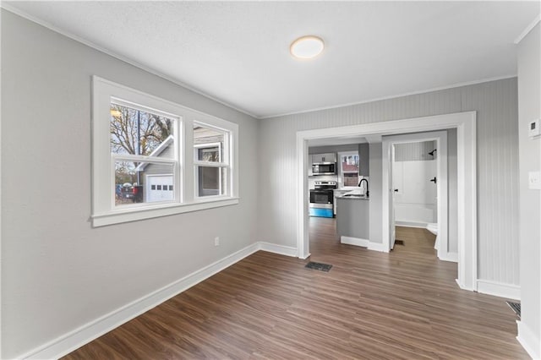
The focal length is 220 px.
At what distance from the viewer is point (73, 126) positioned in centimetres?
179

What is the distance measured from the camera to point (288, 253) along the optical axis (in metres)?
3.93

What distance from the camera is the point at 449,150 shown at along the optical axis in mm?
3625

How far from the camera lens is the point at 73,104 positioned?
1.79m

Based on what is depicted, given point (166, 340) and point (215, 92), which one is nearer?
point (166, 340)

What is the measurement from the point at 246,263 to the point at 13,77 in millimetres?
3219

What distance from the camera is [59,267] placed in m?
1.71

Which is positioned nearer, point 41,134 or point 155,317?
point 41,134

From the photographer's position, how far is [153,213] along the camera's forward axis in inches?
93.6

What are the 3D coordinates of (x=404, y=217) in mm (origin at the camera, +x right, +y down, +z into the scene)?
(3905, 1096, 6387)

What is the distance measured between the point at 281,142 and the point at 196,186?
173cm

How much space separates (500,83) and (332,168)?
5.26 m

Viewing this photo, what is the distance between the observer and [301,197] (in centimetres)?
378

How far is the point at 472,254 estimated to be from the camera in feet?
8.71

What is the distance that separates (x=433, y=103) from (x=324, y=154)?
196 inches

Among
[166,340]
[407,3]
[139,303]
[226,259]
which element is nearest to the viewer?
[407,3]

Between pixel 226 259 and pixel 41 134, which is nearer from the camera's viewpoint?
pixel 41 134

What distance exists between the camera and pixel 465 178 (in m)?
2.69

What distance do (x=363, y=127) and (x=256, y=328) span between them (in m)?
2.93

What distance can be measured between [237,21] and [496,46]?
2301 mm

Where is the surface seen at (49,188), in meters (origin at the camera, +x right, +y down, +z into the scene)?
(-1.67, 0.07, 1.66)

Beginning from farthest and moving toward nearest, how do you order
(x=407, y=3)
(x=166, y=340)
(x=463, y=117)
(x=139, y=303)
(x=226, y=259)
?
(x=226, y=259)
(x=463, y=117)
(x=139, y=303)
(x=166, y=340)
(x=407, y=3)

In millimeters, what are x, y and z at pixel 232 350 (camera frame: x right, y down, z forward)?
(-311, 1377, 1771)
